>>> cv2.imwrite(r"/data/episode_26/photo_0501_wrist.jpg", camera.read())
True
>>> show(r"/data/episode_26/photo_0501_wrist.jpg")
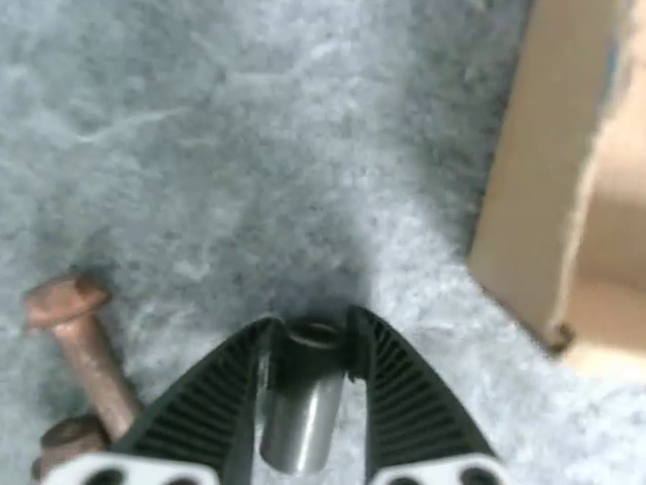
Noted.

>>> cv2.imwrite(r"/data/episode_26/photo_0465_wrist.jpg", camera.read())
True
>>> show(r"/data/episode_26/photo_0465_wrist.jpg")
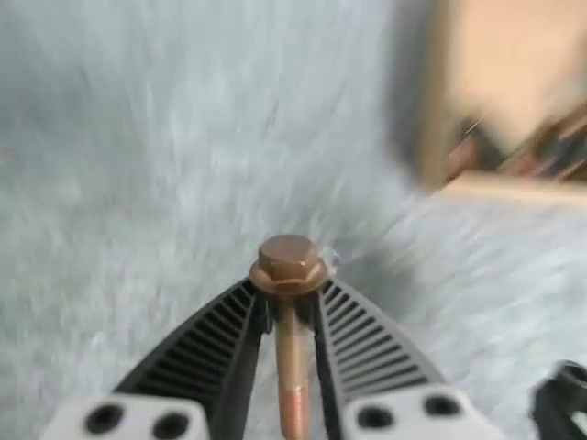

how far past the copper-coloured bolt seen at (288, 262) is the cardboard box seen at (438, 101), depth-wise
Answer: 161mm
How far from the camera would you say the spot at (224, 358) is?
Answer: 94mm
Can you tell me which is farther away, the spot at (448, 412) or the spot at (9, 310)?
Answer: the spot at (9, 310)
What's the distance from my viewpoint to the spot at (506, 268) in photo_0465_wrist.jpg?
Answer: 297mm
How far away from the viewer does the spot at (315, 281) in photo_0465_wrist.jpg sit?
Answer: 118mm
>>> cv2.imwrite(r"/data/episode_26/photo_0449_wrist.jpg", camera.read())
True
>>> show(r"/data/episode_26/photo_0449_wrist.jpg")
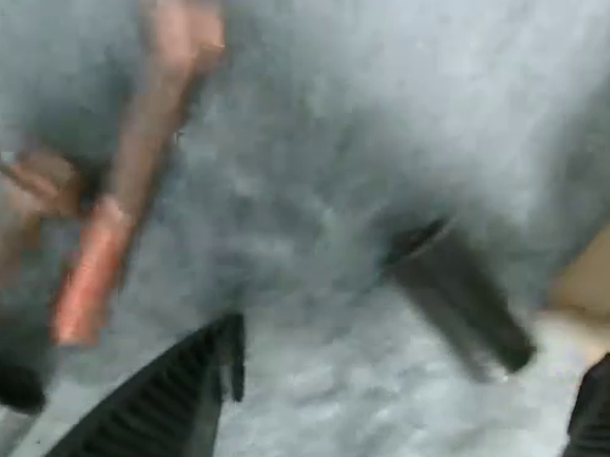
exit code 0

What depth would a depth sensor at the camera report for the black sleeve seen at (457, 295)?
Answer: 117mm
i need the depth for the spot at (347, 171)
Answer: 126mm
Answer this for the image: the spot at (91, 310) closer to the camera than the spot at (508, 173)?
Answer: yes
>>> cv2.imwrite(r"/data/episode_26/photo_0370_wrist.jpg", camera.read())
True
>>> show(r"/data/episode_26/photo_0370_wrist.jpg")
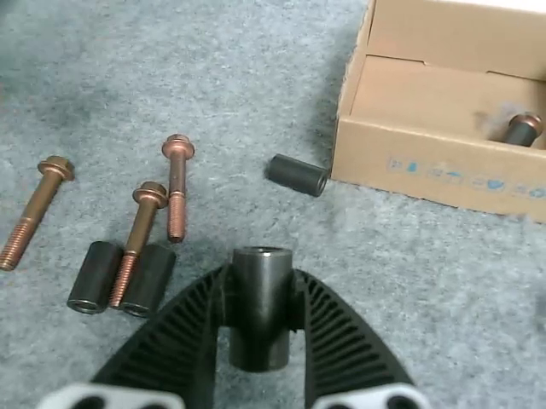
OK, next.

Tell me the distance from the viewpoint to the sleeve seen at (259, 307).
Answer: 108mm
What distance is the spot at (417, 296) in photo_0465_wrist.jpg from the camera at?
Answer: 289mm
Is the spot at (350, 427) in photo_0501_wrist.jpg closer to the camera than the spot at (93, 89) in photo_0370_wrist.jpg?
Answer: yes
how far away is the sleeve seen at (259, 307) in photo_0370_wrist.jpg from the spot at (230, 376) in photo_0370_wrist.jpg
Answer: 86mm
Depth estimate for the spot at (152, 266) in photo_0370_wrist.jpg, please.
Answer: 196mm
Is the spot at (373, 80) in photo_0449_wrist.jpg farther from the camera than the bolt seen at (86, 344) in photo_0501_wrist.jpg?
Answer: yes
